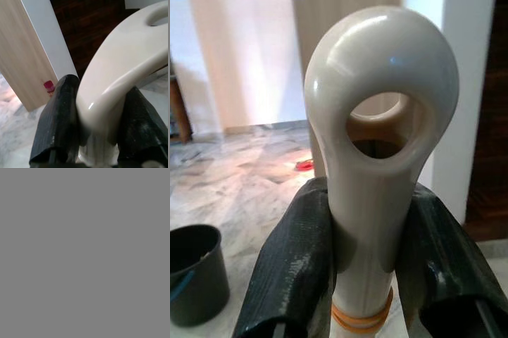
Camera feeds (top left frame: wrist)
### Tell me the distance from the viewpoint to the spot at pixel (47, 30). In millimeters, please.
872 mm or so.

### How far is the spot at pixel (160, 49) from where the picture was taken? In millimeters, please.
The depth is 77 mm.

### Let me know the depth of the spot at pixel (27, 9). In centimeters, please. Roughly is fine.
The camera is 83 cm from the spot at pixel (27, 9).

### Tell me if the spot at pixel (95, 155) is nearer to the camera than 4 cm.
Nope

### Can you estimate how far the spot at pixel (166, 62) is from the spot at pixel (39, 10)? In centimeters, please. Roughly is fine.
93 cm

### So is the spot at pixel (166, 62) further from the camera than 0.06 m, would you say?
Yep

